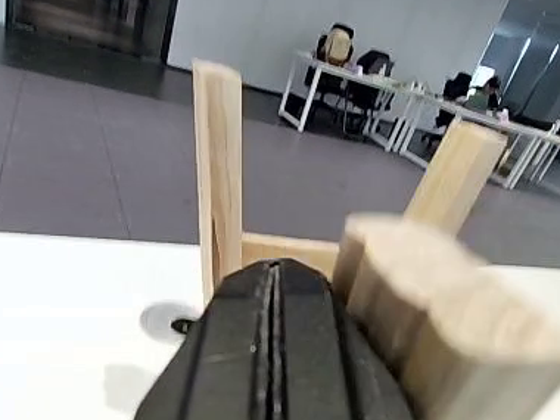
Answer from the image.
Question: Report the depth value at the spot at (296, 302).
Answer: ~71 mm

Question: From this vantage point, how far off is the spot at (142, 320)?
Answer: ~378 mm

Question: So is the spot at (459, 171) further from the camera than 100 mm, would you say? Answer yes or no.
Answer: Yes

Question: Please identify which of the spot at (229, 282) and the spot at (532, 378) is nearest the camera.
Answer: The spot at (532, 378)

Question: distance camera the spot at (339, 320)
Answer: ~70 mm

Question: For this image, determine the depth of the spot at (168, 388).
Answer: ~61 mm

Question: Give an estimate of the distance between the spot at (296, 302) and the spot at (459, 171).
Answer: ~219 mm

